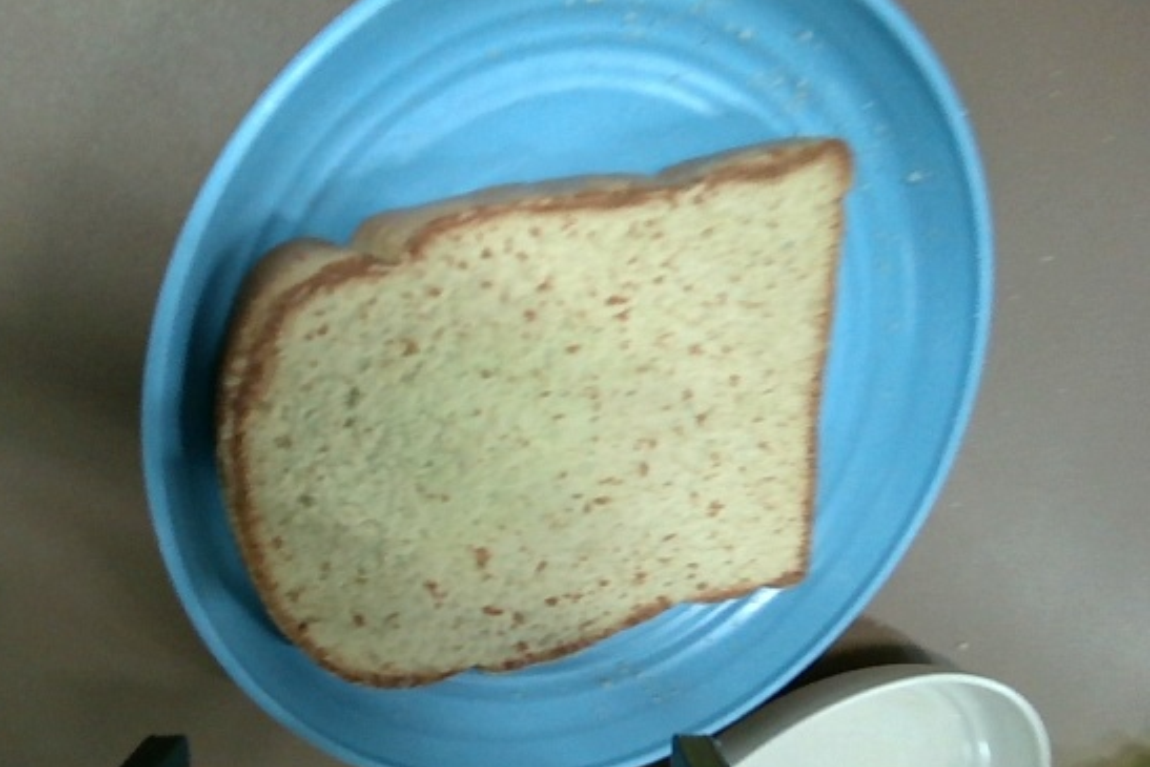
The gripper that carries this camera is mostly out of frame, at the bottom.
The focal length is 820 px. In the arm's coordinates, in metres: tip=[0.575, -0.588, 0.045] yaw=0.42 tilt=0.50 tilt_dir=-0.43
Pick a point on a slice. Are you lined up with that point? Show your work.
Slice: at (516, 423)
Spot straight below the gripper: (401, 672)
Gap right in the image ~ 0.029 m
Gap up in the image ~ 0.057 m
Image right, in the arm's axes = (cos(yaw), sin(yaw)) = (cos(0.42), sin(0.42)) = (0.913, 0.408)
Image up, in the arm's axes = (-sin(yaw), cos(yaw)) = (-0.408, 0.913)
Move = gap right * image right + gap up * image up = 0.029 * (0.913, 0.408) + 0.057 * (-0.408, 0.913) = (0.003, 0.064) m
New position = tip + move = (0.575, -0.588) + (0.003, 0.064) = (0.578, -0.524) m
Length of the move = sqrt(0.003**2 + 0.064**2) = 0.064 m
Lined up (within 0.02 m)? 0.064 >= 0.02, so no
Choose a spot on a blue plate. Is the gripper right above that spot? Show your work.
Blue plate: at (530, 55)
Spot straight below the gripper: (401, 672)
Gap right in the image ~ 0.040 m
Gap up in the image ~ 0.127 m
Image right, in the arm's axes = (cos(yaw), sin(yaw)) = (cos(0.42), sin(0.42)) = (0.913, 0.408)
Image up, in the arm's axes = (-sin(yaw), cos(yaw)) = (-0.408, 0.913)
Move = gap right * image right + gap up * image up = 0.040 * (0.913, 0.408) + 0.127 * (-0.408, 0.913) = (-0.015, 0.132) m
New position = tip + move = (0.575, -0.588) + (-0.015, 0.132) = (0.560, -0.456) m
Length of the move = sqrt((-0.015)**2 + 0.132**2) = 0.133 m
Lined up (within 0.02 m)? 0.133 >= 0.02, so no
